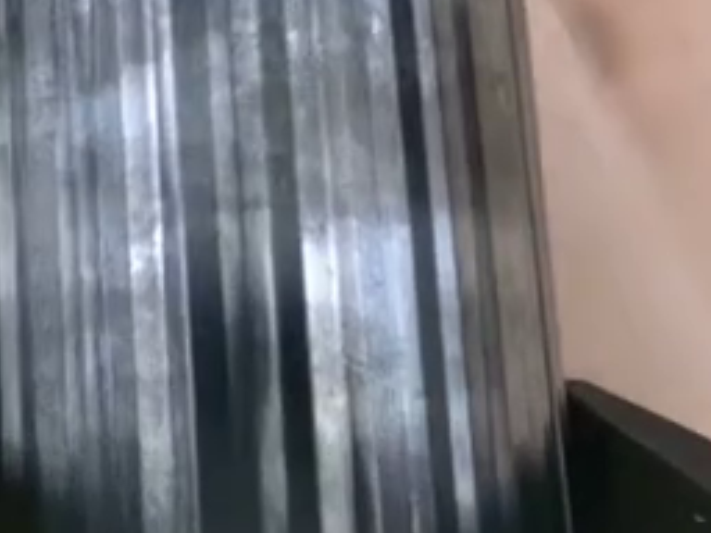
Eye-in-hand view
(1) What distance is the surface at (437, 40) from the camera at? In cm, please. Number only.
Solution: 9.4
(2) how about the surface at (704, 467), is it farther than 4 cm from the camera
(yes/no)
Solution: yes
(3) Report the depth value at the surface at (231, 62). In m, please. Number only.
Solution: 0.085
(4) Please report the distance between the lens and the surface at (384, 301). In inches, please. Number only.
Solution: 3.4
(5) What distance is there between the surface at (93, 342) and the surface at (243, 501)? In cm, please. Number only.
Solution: 2.0
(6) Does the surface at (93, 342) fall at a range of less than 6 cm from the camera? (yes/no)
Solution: no
